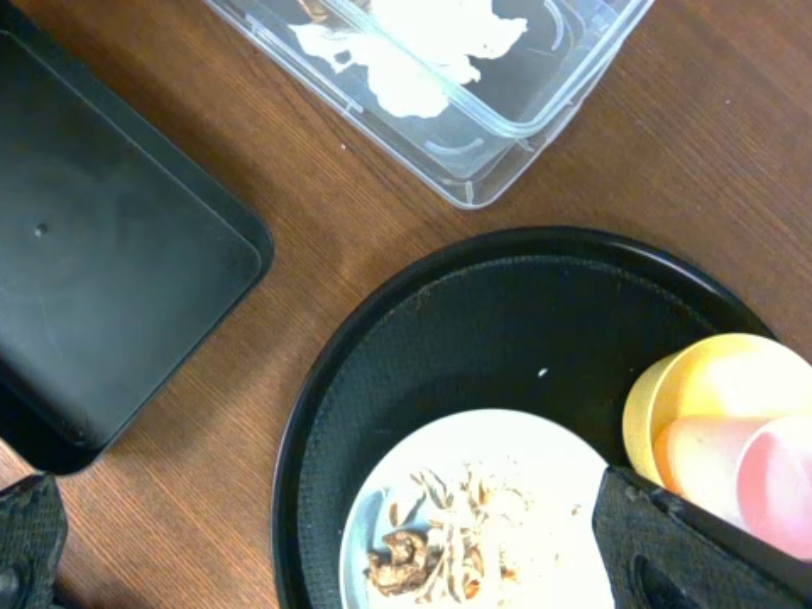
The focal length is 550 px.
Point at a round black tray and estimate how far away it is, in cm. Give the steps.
Location: (526, 320)
Opposite edges: (274, 486), (702, 272)
Span in pixels = sqrt((702 - 274)^2 + (486 - 272)^2) = 479 px
Real span: about 31.1 cm
Depth = focal length * real span / span in pixels = 550 * 31.1 / 479 = 35.7 cm
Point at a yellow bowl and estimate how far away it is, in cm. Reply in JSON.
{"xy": [736, 374], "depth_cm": 33.8}
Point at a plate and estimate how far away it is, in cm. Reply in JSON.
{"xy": [481, 437], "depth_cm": 34.3}
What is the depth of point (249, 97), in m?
0.375
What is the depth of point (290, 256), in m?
0.362
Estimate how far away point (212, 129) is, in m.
0.370
